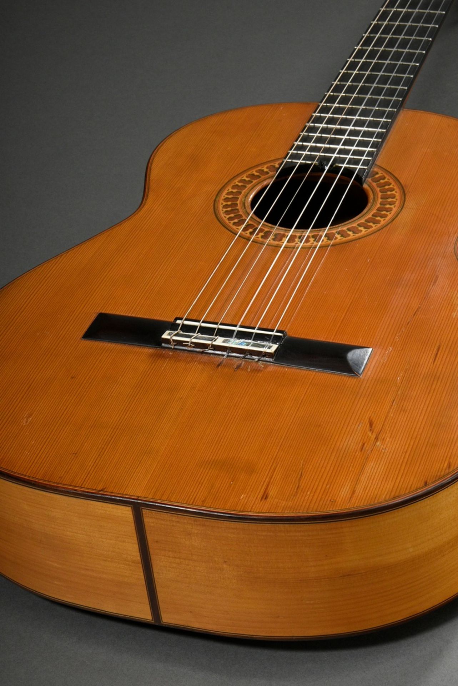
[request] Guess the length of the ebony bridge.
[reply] 0.181 m
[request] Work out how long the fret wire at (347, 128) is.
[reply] 0.061 m
